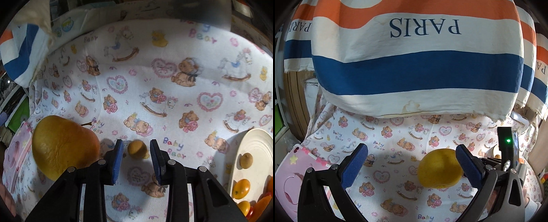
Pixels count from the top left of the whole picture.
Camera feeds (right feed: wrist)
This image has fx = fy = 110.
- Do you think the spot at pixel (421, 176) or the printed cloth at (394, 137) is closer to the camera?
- Should be the spot at pixel (421, 176).
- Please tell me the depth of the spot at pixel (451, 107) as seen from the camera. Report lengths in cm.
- The camera is 17.3 cm from the spot at pixel (451, 107).
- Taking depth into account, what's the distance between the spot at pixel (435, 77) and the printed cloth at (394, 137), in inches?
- That's roughly 7.4 in.
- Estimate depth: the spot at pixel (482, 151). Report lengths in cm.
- It's roughly 28.5 cm from the lens.
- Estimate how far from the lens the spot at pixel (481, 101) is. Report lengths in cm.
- 15.1 cm or so.
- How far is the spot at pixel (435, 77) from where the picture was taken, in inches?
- About 6.3 in.
